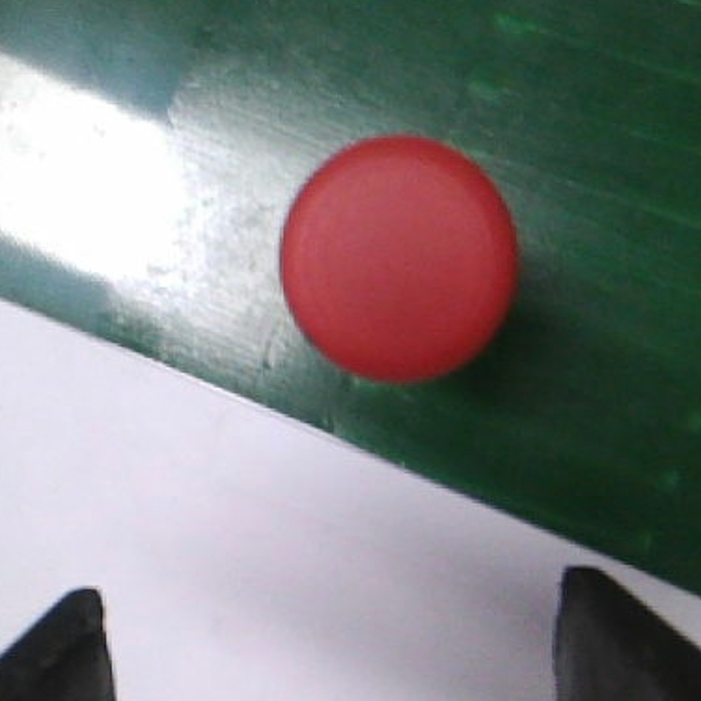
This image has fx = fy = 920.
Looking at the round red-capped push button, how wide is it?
Probably around 0.026 m.
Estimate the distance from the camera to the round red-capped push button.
Roughly 0.097 m from the viewpoint.
